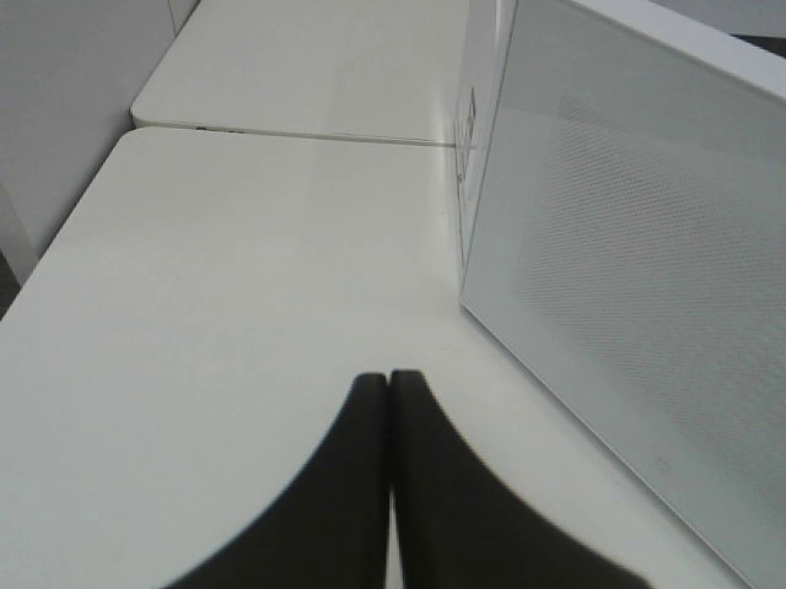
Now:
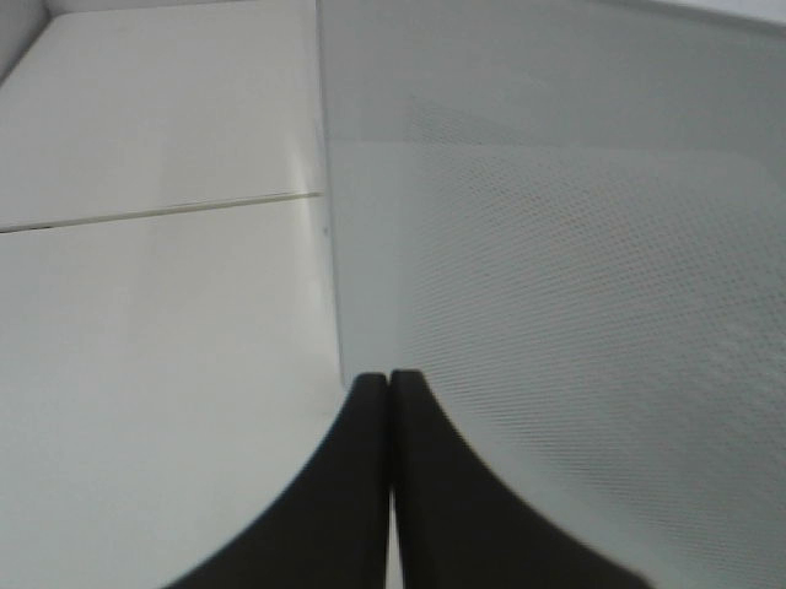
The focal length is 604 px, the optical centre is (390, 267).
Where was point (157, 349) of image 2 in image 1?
[321, 243]
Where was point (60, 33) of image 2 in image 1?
out of view
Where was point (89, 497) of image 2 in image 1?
[272, 332]
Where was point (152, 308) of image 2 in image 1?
[318, 212]
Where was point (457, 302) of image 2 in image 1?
[566, 249]
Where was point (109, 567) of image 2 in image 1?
[286, 377]
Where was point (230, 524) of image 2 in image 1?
[366, 371]
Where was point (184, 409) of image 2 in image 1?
[338, 289]
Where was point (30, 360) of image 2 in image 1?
[230, 231]
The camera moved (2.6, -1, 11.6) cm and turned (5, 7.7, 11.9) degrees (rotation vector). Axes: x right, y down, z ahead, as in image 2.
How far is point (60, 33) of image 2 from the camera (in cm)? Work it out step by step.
Match in image 1: out of view, so can't triangulate
Depth: about 99.8 cm
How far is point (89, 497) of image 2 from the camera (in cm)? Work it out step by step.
Match in image 1: (272, 332)
Lens distortion: small
With the camera's turn undone = (272, 332) rotated by (-5, -7.7, -11.9) degrees = (206, 422)
Disparity in x = 206 - 89 = 117 px
Pixels from centre = 206 - 390 = -184 px
Depth = (focal length * move right - pixels from centre * move ahead) / disparity = (604 * 2.6 - (-184) * 11.6) / 117 = (1570.4 - (-2134.4)) / 117 = 3704.8 / 117 = 31.7 cm
